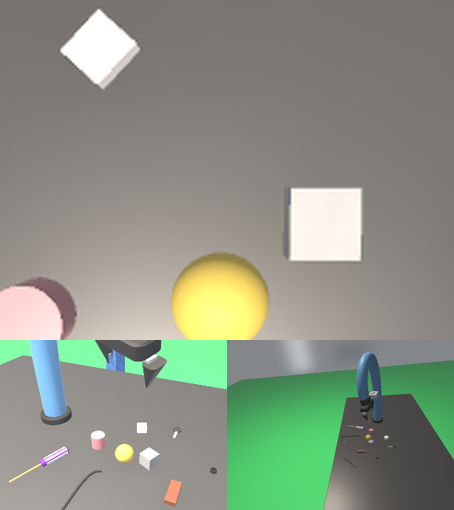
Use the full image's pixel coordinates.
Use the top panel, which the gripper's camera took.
How distant is the cube seen at (322,222) from the ball seen at (219,301), in mm?
Answer: approximately 55 millimetres
Compute the depth of point (66,108) in camera coordinates. Measure in mm.
Answer: approximately 338 millimetres
Please report the distance between the lens and the cube seen at (322,222). Measure in mm.
Answer: approximately 308 millimetres
Report the depth value at the ball seen at (219,301). Measure in mm.
Answer: approximately 294 millimetres
